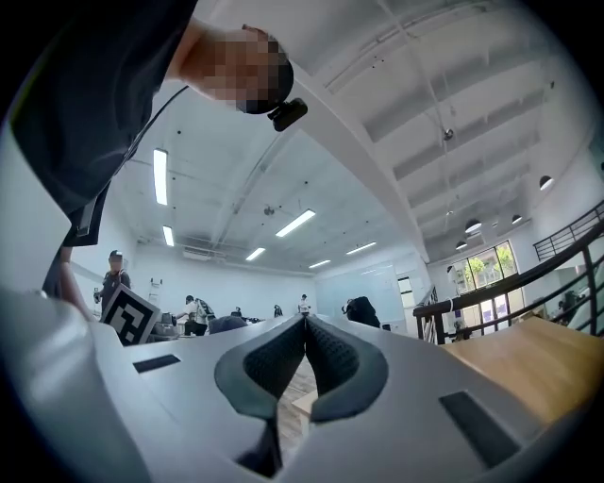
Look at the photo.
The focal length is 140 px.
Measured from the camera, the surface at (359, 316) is 2.1 m away.
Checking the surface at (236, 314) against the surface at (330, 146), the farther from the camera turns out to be the surface at (236, 314).
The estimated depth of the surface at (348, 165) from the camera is 1.1 m.
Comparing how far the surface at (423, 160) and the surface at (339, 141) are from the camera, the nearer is the surface at (339, 141).
